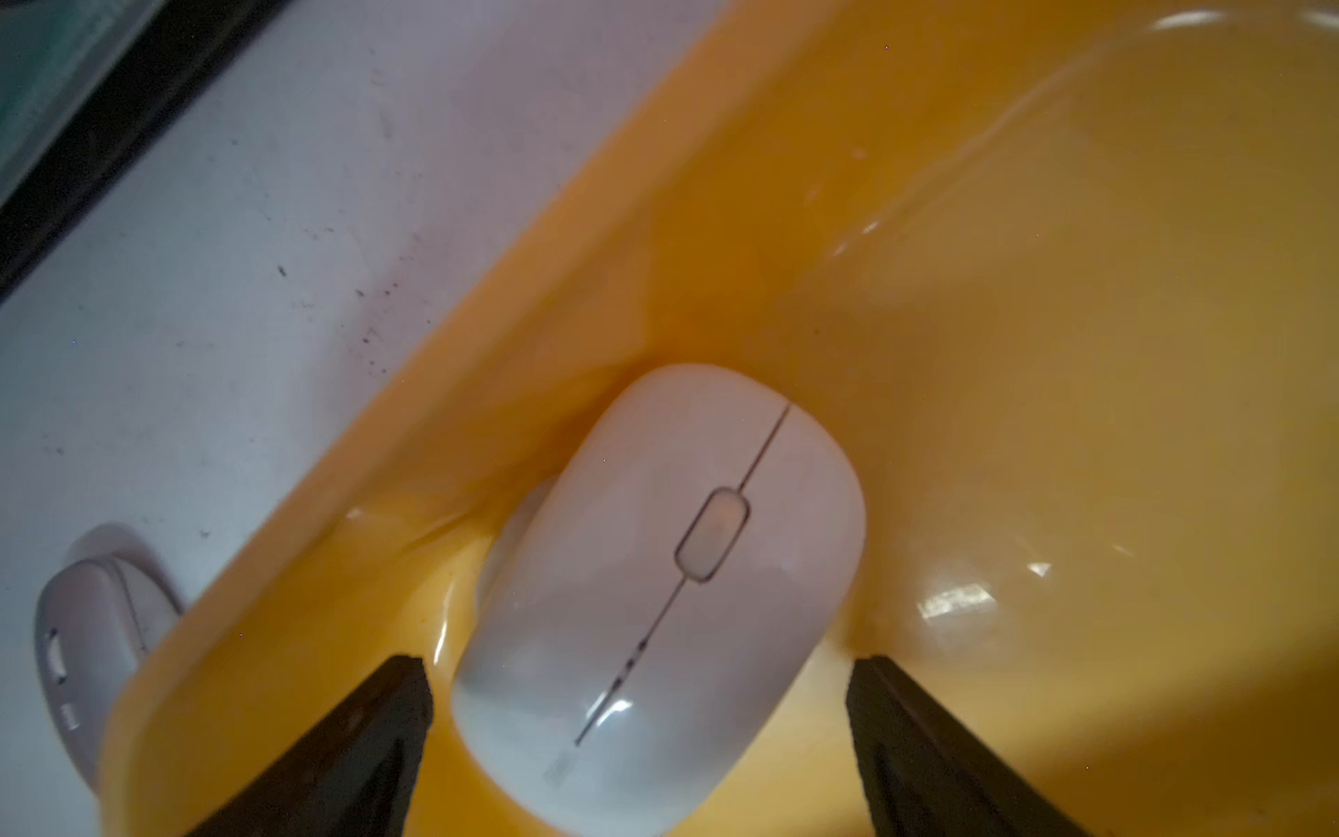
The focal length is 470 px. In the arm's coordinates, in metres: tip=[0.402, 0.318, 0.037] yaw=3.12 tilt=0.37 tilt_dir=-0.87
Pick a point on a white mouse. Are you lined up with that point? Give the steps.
White mouse: at (671, 585)
Where the gripper would land: (650, 685)
Error right in the picture ≈ 0.005 m
Error up in the picture ≈ 0.025 m
Picture right, in the arm's axes = (cos(yaw), sin(yaw)) = (cos(3.12), sin(3.12)) = (-1.000, 0.022)
Picture up, in the arm's axes = (-sin(yaw), cos(yaw)) = (-0.022, -1.000)
Move = error right × picture right + error up × picture up = 0.005 × (-1.000, 0.022) + 0.025 × (-0.022, -1.000) = (-0.006, -0.025) m
New position = tip + move = (0.402, 0.318) + (-0.006, -0.025) = (0.396, 0.293) m
Distance to move = √((-0.006)² + (-0.025)²) = 0.026 m
Lined up (within 0.02 m)? 0.026 ≥ 0.02, so no
